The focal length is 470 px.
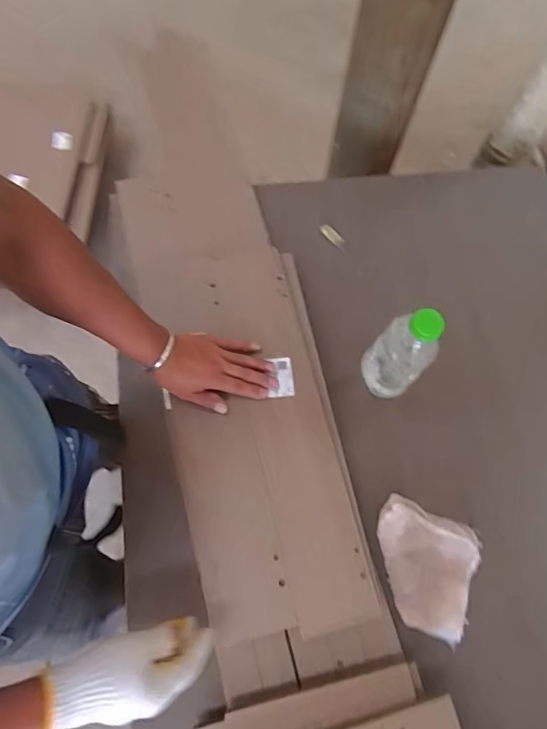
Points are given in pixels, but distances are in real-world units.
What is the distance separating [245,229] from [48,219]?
394mm

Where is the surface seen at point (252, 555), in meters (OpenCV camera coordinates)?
(-0.028, 0.254, 0.625)

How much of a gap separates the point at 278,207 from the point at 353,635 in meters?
0.697

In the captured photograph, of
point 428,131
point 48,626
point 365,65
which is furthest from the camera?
point 428,131

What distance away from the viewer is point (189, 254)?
766 millimetres

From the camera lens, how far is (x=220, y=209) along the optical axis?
2.606ft

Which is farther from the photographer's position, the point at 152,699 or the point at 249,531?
the point at 249,531

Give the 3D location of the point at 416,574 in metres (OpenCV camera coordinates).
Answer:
(0.199, 0.293, 0.655)

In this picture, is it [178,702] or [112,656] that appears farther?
[178,702]

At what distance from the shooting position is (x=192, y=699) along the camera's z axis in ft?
1.987

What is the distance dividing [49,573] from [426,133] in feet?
5.623

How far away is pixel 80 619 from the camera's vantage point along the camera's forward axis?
0.660 m

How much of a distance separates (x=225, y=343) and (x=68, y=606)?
409 millimetres

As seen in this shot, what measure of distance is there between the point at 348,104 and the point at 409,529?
82.7 centimetres

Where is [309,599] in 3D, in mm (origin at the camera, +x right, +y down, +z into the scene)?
(46, 301, 602)

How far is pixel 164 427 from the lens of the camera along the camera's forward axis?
702 millimetres

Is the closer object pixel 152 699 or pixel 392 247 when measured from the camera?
pixel 152 699

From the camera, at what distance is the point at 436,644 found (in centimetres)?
66.0

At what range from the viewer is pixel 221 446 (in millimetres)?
686

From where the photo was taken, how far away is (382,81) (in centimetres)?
89.4

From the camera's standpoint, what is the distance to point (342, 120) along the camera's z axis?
3.311 feet

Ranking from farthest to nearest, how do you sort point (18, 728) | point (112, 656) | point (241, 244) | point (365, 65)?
point (365, 65)
point (241, 244)
point (112, 656)
point (18, 728)

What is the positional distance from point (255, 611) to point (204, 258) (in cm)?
52.2
